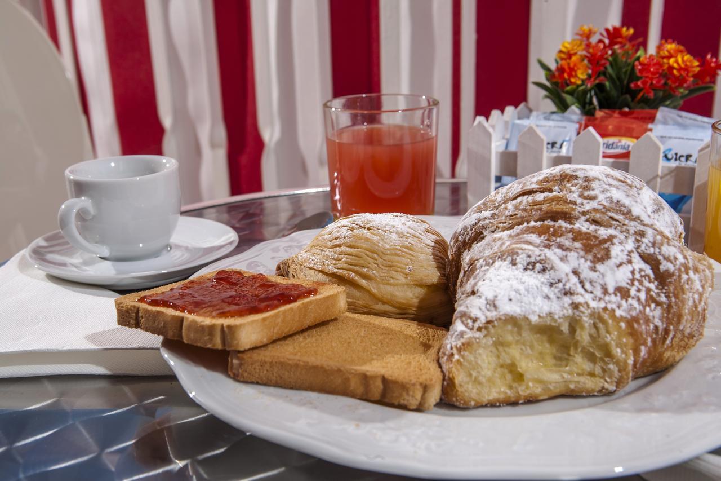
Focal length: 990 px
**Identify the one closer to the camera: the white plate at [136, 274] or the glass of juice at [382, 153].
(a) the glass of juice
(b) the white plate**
(b) the white plate

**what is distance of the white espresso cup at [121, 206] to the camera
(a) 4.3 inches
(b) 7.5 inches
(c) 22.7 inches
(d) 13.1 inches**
(c) 22.7 inches

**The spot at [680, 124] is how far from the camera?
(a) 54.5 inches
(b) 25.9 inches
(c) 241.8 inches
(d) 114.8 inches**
(b) 25.9 inches

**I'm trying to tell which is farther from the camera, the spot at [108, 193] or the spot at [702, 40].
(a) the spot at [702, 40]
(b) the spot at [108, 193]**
(a) the spot at [702, 40]

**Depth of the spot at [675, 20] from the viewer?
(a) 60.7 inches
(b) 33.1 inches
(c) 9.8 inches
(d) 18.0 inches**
(b) 33.1 inches

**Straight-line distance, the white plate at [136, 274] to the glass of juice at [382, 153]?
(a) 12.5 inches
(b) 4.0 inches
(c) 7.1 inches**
(c) 7.1 inches

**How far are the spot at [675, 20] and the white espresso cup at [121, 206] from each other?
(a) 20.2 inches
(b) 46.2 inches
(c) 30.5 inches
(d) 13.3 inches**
(a) 20.2 inches

